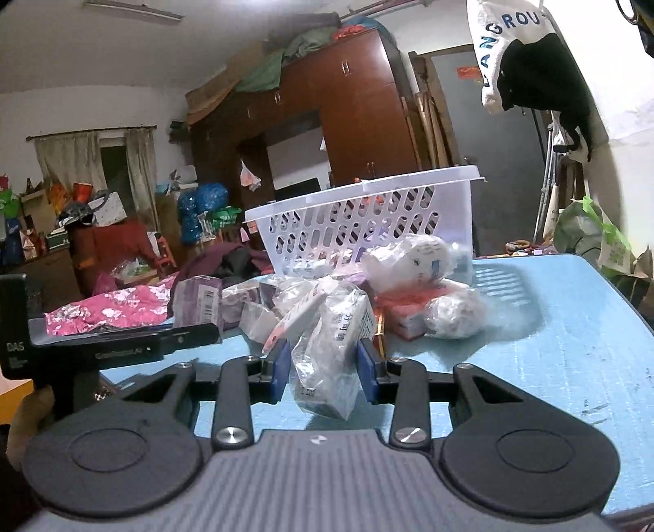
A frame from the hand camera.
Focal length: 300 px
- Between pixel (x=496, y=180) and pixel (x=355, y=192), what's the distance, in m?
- About 2.50m.
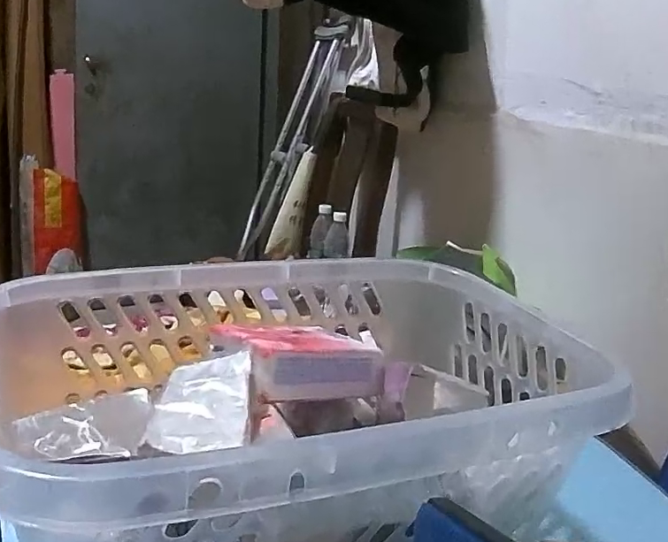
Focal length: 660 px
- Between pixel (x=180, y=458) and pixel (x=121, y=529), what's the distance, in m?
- About 0.03m.
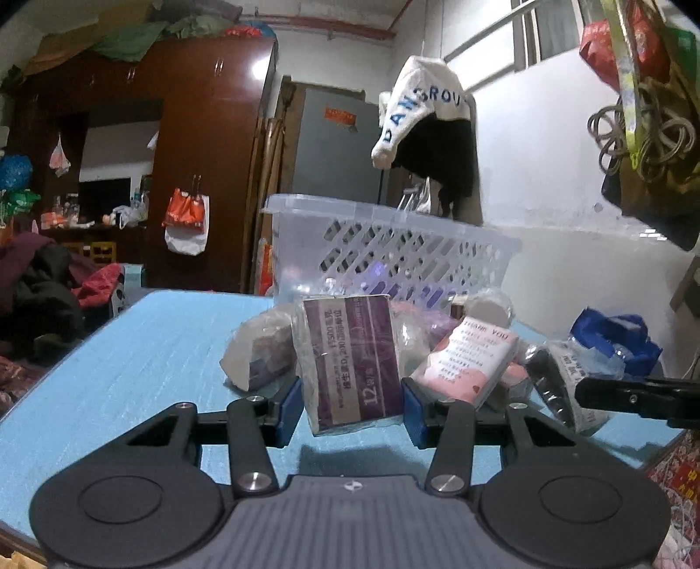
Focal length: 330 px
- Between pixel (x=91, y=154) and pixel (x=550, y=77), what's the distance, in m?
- About 3.56m.
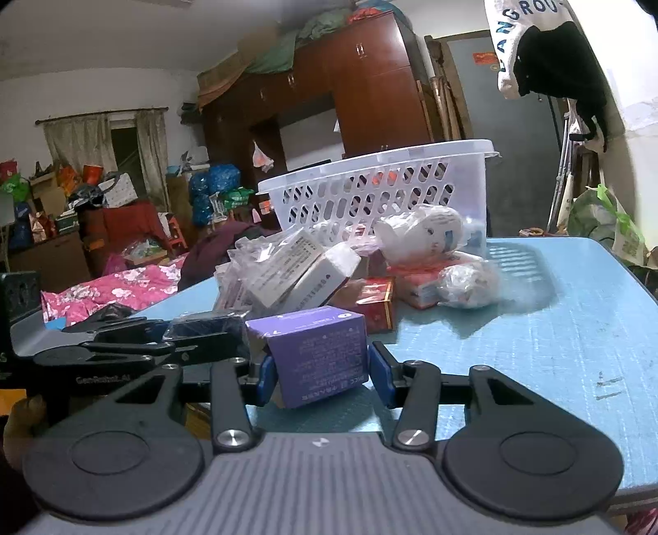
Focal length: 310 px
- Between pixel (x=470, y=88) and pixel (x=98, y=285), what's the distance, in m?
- About 3.04m.
